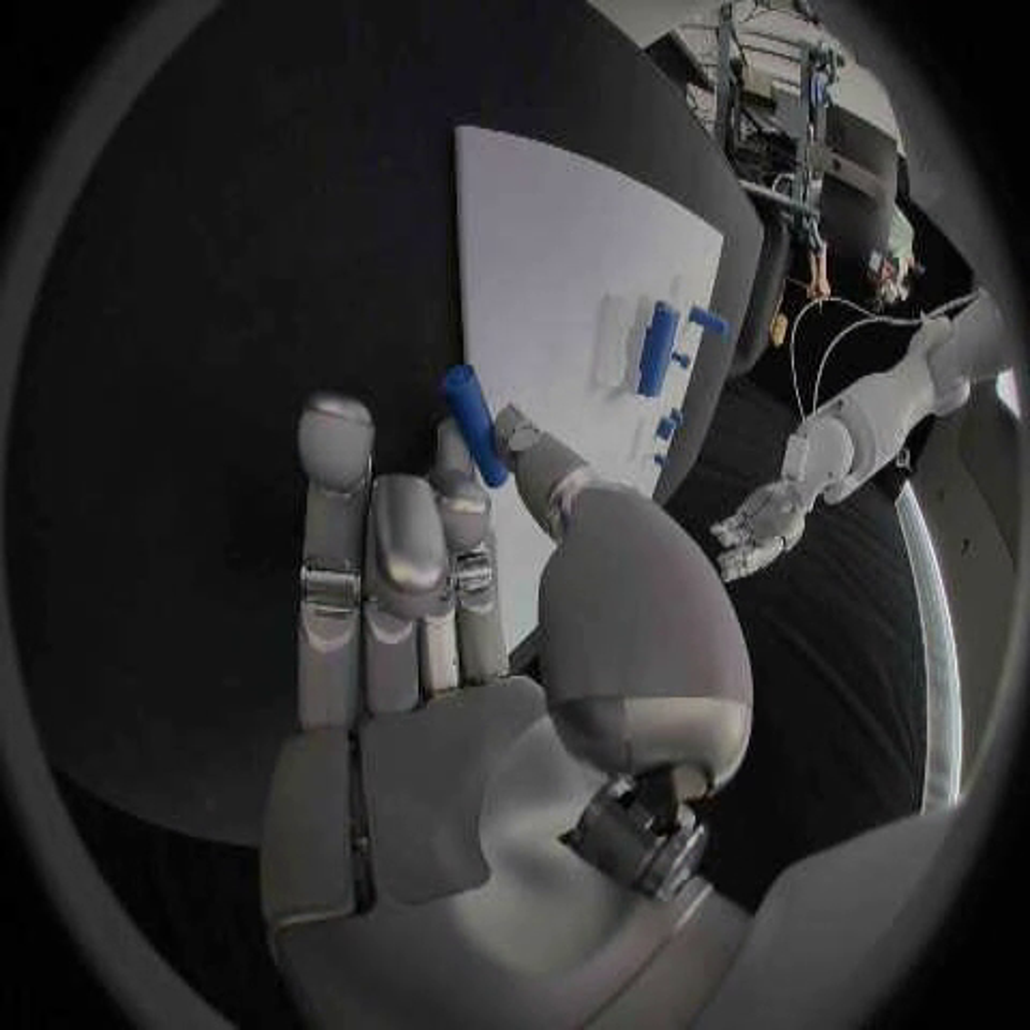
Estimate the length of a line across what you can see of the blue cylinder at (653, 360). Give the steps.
Real size ≈ 5.9 cm
Opposite edges: (645, 396), (667, 306)
Apparent size = √((667 − 645)² + (396 − 306)²) = 93 px
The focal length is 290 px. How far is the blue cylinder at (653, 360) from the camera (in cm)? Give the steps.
Distance from the camera = focal length × real size / apparent size = 290 × 5.9 / 93 = 18.4 cm
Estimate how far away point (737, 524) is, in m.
0.363
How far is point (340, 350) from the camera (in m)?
0.093
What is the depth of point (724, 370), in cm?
54.8
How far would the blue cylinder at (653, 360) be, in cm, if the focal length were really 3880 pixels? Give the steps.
Distance from the camera = focal length × real size / apparent size = 3880 × 5.9 / 93 = 246.2 cm
